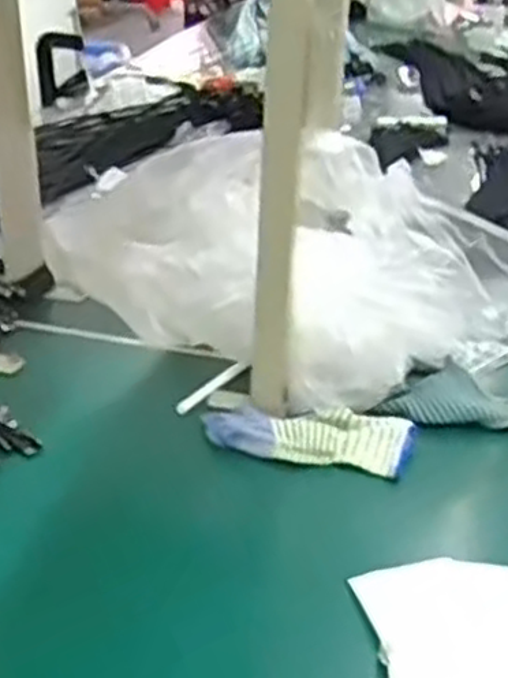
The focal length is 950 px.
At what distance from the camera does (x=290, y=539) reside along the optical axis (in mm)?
784

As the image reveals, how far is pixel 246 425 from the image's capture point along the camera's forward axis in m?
0.866

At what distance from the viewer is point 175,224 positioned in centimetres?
97.1

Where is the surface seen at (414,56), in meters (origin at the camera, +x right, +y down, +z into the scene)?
(0.377, -0.648, 2.325)

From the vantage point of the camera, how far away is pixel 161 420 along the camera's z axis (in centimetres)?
89.6

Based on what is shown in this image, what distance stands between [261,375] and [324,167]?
0.736ft

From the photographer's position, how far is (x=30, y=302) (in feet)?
3.609

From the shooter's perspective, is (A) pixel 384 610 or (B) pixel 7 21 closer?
(A) pixel 384 610

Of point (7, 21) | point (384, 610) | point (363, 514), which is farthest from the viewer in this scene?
point (7, 21)

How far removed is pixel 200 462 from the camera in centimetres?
84.2

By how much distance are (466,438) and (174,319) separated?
29.7cm

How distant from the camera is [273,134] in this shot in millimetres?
803

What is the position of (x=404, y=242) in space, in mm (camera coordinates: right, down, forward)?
(137, -85, 880)

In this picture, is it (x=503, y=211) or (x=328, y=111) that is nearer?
(x=328, y=111)

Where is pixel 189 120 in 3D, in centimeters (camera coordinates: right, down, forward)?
(-11.2, -37.7, 176.4)

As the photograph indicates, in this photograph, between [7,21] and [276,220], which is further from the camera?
[7,21]

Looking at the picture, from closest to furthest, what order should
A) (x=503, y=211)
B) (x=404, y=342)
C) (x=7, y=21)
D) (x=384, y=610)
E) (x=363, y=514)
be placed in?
(x=384, y=610)
(x=363, y=514)
(x=404, y=342)
(x=7, y=21)
(x=503, y=211)

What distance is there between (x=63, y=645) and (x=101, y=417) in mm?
264

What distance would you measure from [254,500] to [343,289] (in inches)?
8.93

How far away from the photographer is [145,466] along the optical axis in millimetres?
838

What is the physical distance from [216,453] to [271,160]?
25.4 cm

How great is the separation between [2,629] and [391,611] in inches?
11.09

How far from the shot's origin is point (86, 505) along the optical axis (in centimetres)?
79.2
